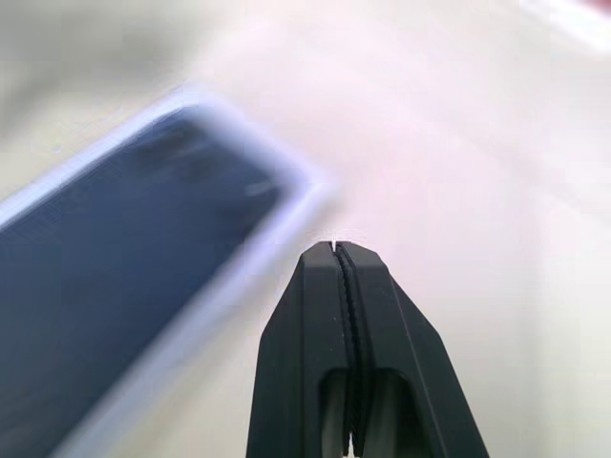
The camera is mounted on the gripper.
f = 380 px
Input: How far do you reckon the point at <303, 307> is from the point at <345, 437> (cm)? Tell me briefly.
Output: Best guess: 2.2 centimetres.
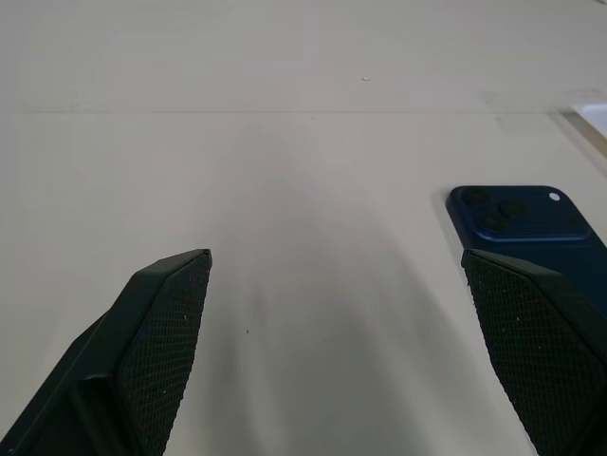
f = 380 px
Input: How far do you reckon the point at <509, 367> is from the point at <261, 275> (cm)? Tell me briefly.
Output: Best guess: 11.6 centimetres.
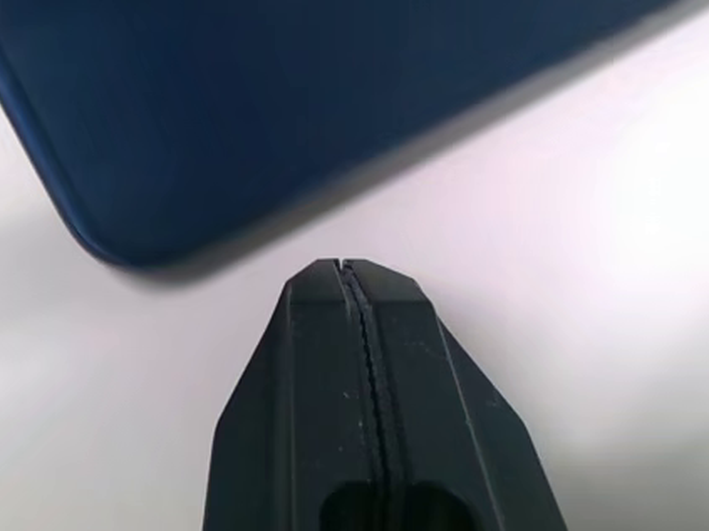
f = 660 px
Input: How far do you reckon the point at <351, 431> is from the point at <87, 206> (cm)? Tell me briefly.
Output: Best guess: 5.6 centimetres.
